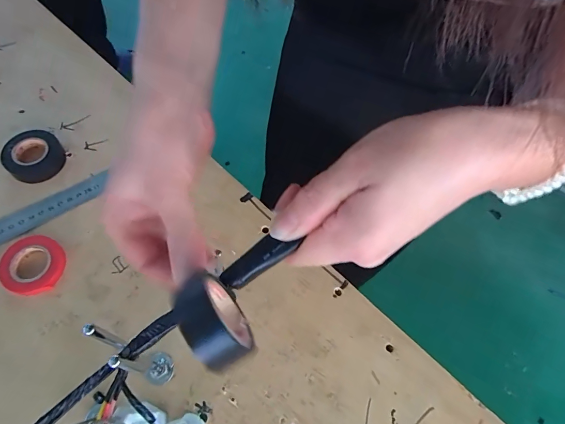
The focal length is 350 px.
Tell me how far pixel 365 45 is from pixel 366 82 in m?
0.052

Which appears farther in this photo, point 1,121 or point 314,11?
point 314,11

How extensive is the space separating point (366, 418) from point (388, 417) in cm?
1.9

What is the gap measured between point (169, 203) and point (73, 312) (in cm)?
20.1

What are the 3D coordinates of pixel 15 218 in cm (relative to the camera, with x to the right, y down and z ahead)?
(-27.4, 0.7, 34.1)

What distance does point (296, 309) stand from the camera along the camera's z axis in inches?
13.36

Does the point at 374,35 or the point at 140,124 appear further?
the point at 374,35

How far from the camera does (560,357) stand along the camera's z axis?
3.737ft

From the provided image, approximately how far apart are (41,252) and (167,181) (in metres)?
0.229

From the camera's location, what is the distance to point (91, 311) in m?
0.313

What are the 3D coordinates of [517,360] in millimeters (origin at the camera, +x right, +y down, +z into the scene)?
(681, 434, 1100)

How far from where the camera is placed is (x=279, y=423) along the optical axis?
0.294 meters

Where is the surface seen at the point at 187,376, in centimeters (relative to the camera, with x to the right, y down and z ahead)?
(-8.2, 14.2, 30.1)

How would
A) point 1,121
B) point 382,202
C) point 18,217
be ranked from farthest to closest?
point 1,121, point 18,217, point 382,202

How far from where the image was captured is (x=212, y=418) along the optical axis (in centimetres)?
28.8

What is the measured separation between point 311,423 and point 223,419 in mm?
73

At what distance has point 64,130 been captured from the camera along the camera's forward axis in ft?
1.316

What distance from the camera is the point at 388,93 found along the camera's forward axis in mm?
540

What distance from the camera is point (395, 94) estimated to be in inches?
21.12

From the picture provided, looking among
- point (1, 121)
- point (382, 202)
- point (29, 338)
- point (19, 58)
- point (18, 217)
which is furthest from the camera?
point (19, 58)

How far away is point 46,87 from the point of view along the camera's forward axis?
428 millimetres

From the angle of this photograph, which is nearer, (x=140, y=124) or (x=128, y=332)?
(x=140, y=124)

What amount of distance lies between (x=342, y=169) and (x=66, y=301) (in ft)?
0.940
